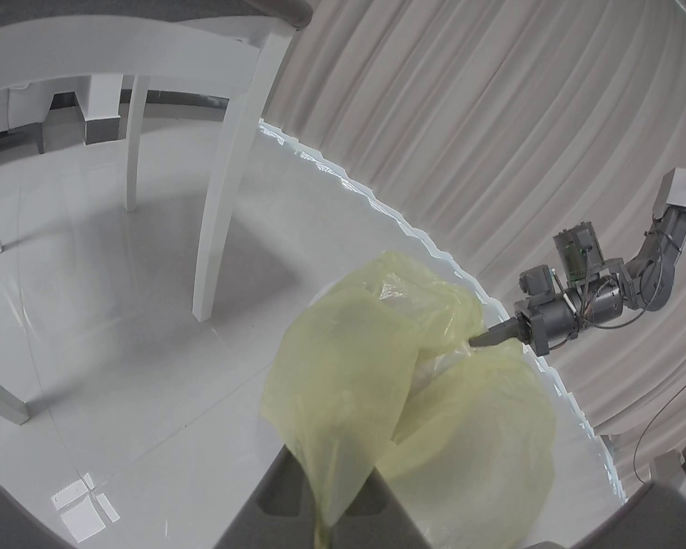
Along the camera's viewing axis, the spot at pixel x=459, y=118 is 1070 millimeters out.
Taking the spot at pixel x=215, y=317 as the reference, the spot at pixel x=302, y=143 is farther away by 1083 millimeters.
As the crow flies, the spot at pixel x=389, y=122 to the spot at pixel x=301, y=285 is 1123 millimeters.
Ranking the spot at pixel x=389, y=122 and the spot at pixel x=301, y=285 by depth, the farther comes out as the spot at pixel x=389, y=122.
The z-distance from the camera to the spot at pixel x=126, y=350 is 259 millimeters.
